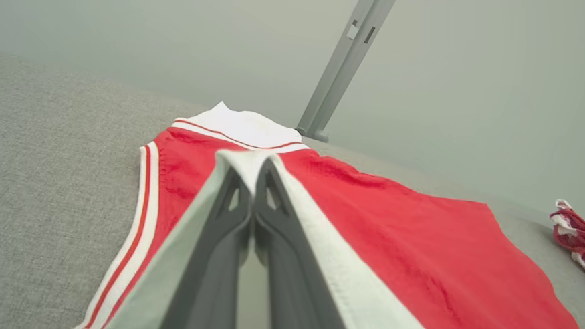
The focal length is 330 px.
From where this photo was taken, how far away is the point at (438, 200)? Tell me briefly.
Roughly 407mm from the viewpoint.
From where this photo was taken, how far away is the point at (481, 279)? Tell me briefly.
Roughly 327mm from the viewpoint.
From where this photo was taken, how far away is the point at (394, 53)? Tell me briefly.
Roughly 664mm from the viewpoint.
